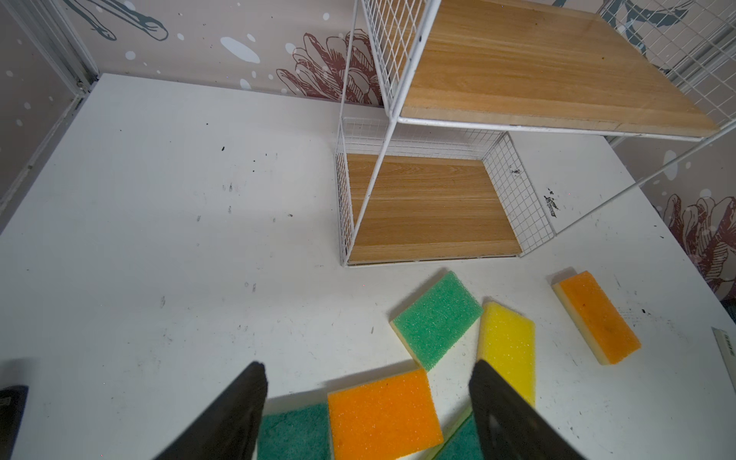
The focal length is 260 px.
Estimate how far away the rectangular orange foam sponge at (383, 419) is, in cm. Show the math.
Physical size: about 11.5 cm
Edge pixels: (332, 434), (434, 406)
Size in pixels = sqrt((434 - 332)^2 + (434 - 406)^2) = 106 px
Distance from the camera = focal length * physical size / size in pixels = 260 * 11.5 / 106 = 28.2 cm
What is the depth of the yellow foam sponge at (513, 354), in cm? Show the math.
Physical size: about 8.0 cm
Edge pixels: (477, 354), (535, 354)
Size in pixels = 535 - 477 = 58 px
Distance from the camera = focal length * physical size / size in pixels = 260 * 8.0 / 58 = 35.9 cm
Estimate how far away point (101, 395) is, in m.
0.255
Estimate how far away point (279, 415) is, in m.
0.259
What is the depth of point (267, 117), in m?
0.472
